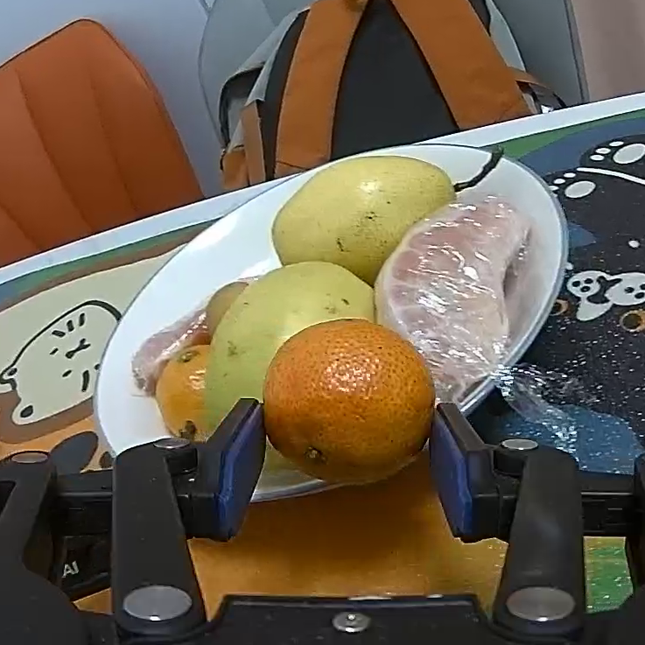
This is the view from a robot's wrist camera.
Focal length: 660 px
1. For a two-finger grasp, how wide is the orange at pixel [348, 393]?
3.6 centimetres
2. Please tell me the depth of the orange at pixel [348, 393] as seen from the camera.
12.9 centimetres
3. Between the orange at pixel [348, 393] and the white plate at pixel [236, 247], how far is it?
21.6 centimetres
